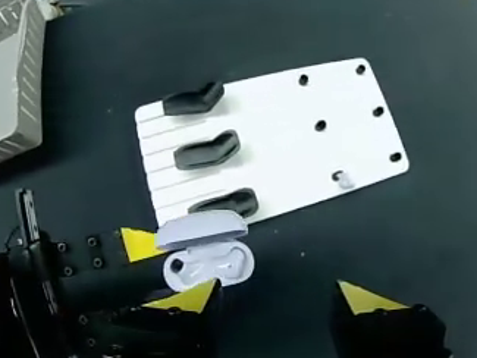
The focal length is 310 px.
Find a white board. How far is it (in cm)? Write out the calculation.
Location: (301, 113)
Endpoints: (252, 78), (289, 212)
Size in pixels = √((289 − 252)² + (212 − 78)²) = 139 px
Real size ≈ 16.1 cm
Depth = focal length × real size ÷ size in pixels = 310 × 16.1 ÷ 139 = 35.9 cm
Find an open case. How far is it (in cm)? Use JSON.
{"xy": [206, 250], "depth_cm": 15.7}
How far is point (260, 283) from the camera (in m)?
0.317
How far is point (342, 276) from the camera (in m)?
0.332
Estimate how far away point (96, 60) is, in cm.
34.0
